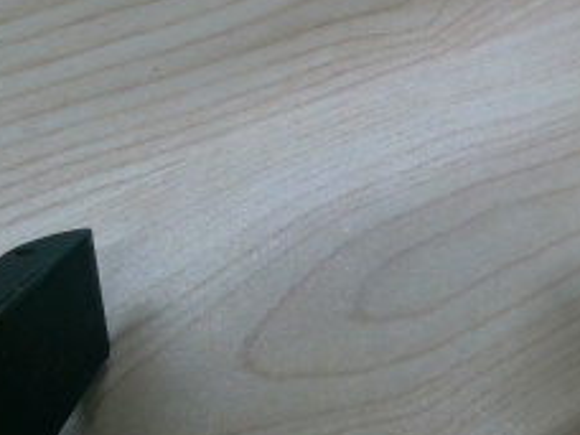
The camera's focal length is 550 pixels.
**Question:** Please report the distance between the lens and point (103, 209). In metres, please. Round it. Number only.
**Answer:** 0.08

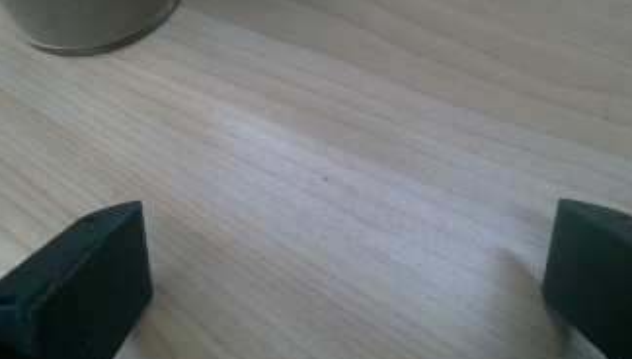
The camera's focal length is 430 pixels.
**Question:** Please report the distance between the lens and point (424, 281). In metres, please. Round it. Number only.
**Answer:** 0.08

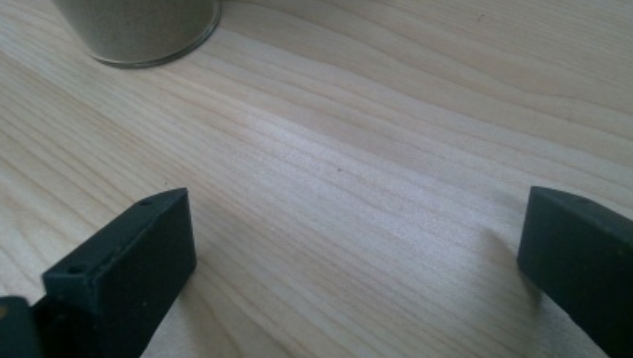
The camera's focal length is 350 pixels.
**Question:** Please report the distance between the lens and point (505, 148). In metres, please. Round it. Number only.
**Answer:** 0.09

